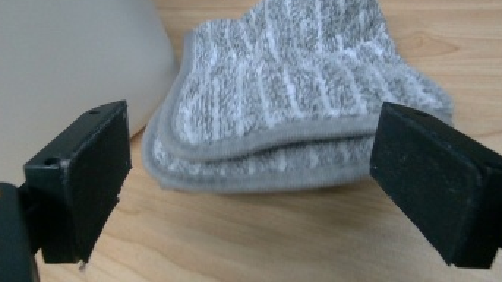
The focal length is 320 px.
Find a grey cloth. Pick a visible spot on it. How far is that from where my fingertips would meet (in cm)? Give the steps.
Where the fingertips would meet: at (244, 124), depth ≈ 11.2 cm
Grey cloth: at (264, 124), depth ≈ 13.9 cm
Ahead = object depth - fingertip depth = 13.9 - 11.2 = 2.7 cm
Right of the fingertips ≈ 1.1 cm
Down from the fingertips ≈ 0.2 cm
Straight-line distance = √(ahead² + right² + down²) = √(2.7² + 1.1² + 0.2²) = 2.9 cm
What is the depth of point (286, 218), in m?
0.164
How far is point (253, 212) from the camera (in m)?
0.171
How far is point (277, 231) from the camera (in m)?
0.161
